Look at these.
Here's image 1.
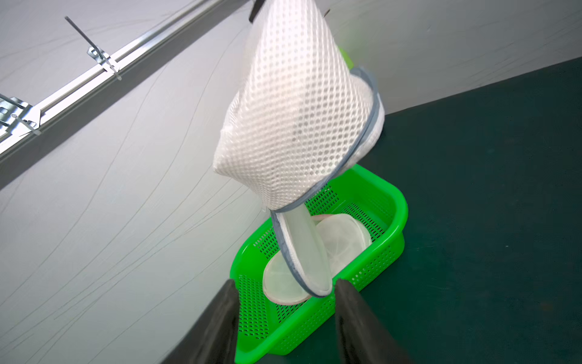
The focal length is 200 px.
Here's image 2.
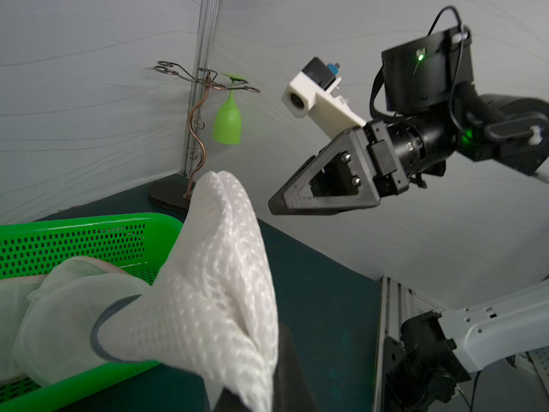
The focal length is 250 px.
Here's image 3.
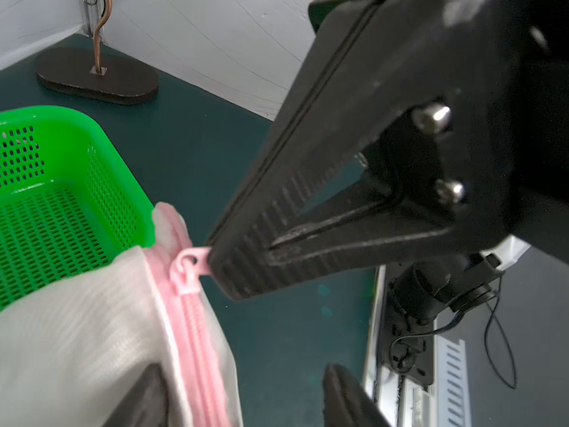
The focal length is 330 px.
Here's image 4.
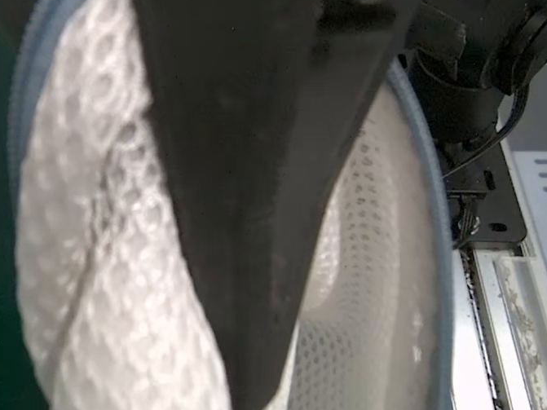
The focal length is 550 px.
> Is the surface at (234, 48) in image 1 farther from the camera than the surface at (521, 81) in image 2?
Yep.
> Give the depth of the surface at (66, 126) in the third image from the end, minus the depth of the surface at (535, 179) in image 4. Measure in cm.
7.0 cm.
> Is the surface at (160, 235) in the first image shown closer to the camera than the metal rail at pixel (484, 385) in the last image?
Nope.
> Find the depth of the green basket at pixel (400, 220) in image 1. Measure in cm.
28.2 cm.
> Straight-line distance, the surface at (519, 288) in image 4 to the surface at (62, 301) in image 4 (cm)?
36.5 cm.
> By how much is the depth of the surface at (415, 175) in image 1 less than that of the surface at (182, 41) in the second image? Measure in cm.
22.6 cm.
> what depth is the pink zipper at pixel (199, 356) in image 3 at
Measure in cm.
8.3 cm.
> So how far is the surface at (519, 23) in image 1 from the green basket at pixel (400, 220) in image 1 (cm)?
47.1 cm.
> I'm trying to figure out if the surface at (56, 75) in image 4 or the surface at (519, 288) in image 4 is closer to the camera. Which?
The surface at (56, 75) in image 4.
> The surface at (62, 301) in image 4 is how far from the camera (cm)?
5.8 cm.
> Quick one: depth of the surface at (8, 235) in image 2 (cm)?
34.8 cm.
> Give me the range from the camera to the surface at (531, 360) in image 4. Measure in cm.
35.8 cm.
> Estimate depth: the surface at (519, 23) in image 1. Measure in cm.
40.3 cm.
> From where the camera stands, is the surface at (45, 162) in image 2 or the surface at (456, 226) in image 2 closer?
The surface at (45, 162) in image 2.
